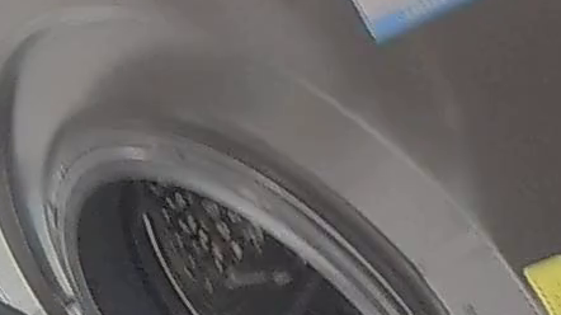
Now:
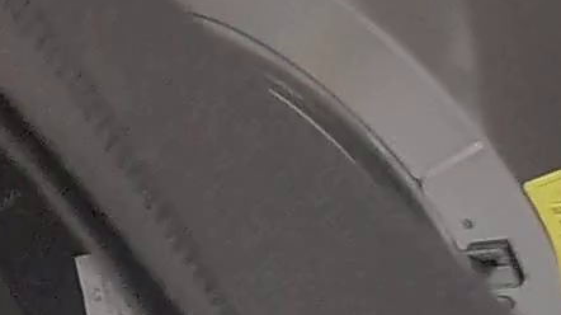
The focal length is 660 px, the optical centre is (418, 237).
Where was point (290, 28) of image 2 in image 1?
[283, 122]
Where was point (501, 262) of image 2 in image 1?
out of view
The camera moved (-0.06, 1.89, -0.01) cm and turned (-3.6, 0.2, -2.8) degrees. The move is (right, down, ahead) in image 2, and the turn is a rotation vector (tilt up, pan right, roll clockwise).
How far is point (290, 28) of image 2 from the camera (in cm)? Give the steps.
Match in image 1: (283, 122)
Lens distortion: too large to triangulate
Depth by eye ≈ 25.4 cm
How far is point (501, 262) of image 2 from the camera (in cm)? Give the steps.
Match in image 1: out of view, so can't triangulate
Depth by eye ≈ 27.5 cm
